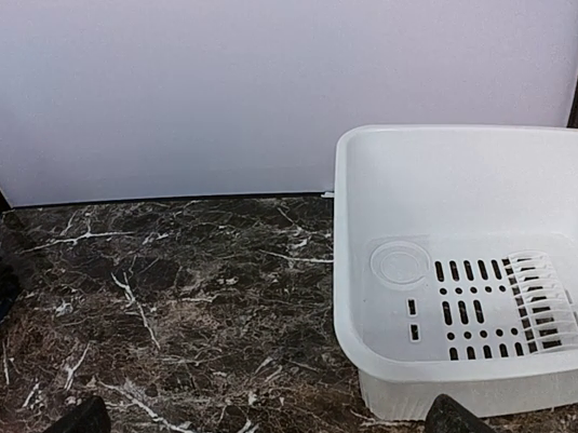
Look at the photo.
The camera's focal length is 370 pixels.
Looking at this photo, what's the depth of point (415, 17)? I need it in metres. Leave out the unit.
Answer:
0.408
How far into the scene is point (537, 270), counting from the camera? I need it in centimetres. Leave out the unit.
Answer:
37.9
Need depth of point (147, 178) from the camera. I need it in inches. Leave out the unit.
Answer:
25.3
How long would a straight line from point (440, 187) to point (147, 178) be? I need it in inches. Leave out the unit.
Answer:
19.5
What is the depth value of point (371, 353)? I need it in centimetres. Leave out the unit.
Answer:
19.0
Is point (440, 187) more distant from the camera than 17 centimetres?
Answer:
yes
